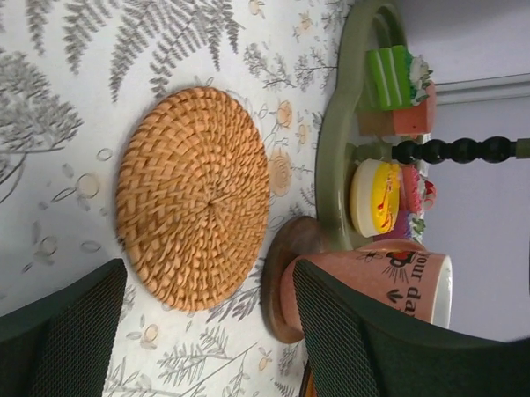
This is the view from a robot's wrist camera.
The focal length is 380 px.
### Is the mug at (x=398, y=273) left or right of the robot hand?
right

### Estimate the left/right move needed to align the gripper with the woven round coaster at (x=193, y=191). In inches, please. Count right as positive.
-0.3

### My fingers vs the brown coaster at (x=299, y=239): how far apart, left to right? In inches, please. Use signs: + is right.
+2.3

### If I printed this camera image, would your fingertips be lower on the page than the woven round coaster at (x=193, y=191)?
yes

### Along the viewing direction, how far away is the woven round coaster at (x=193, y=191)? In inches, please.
6.9

